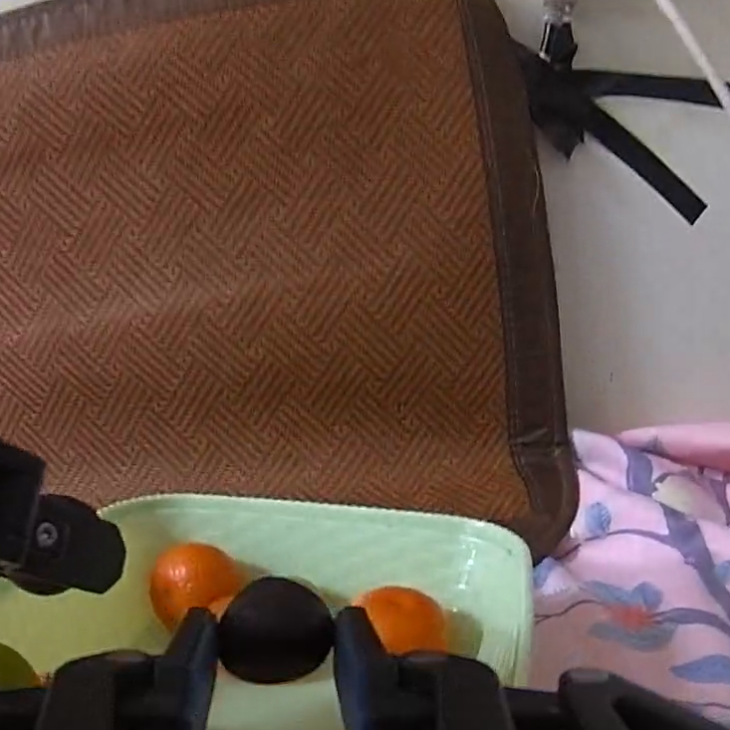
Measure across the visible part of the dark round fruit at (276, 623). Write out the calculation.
Real size ≈ 2.0 cm
Edges: (276, 578), (276, 682)
Size in pixels = 682 - 578 = 104 px
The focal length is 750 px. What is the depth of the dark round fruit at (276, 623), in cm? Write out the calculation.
Distance = focal length · real size / size in pixels = 750 · 2.0 / 104 = 14.4 cm
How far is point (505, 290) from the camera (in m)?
0.378
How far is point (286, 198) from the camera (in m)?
0.376
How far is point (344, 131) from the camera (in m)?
0.363
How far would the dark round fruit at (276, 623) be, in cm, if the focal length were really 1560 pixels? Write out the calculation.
Distance = focal length · real size / size in pixels = 1560 · 2.0 / 104 = 30.0 cm
